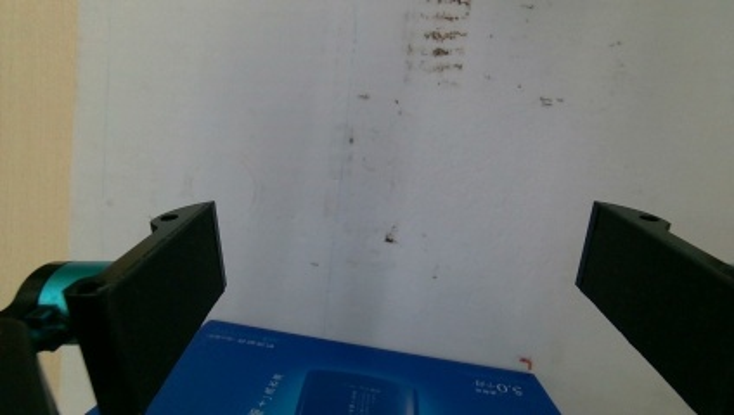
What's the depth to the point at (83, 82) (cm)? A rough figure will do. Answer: About 27 cm
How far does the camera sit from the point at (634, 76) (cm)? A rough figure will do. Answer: About 25 cm
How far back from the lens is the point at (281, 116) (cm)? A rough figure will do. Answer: About 27 cm
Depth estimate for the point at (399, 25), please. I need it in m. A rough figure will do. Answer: About 0.26 m
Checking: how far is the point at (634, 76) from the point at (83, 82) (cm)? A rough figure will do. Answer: About 39 cm
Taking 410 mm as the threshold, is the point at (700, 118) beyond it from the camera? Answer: No
